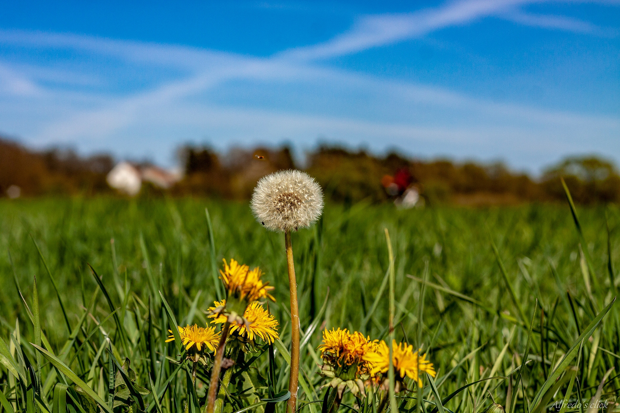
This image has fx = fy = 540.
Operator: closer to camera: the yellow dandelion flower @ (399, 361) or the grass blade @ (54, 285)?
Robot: The yellow dandelion flower is the nearer one.
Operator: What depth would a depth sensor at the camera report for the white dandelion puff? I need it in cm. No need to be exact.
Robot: Its depth is about 34 cm.
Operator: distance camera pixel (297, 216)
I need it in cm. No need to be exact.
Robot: Somewhere near 33 cm.
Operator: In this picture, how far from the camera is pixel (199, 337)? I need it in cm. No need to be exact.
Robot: That's 33 cm.
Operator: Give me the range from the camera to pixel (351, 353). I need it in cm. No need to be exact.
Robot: It's about 32 cm away.
